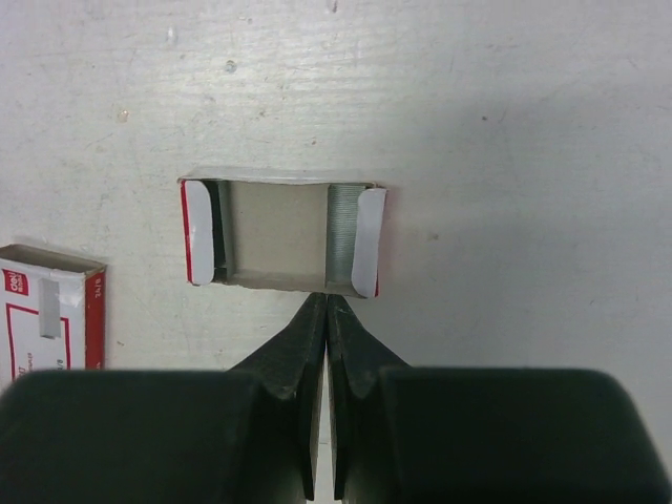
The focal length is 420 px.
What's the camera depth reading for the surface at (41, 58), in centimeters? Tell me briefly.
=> About 14.0 centimeters.
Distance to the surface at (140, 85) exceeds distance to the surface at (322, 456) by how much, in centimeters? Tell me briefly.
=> Estimated 3.4 centimeters.
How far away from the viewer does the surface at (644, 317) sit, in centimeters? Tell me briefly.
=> 14.3 centimeters from the camera.
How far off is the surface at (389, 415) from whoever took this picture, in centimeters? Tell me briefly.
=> 3.2 centimeters.
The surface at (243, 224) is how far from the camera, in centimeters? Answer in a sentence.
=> I'd say 14.9 centimeters.
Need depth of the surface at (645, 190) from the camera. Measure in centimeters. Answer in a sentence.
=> The depth is 13.0 centimeters.
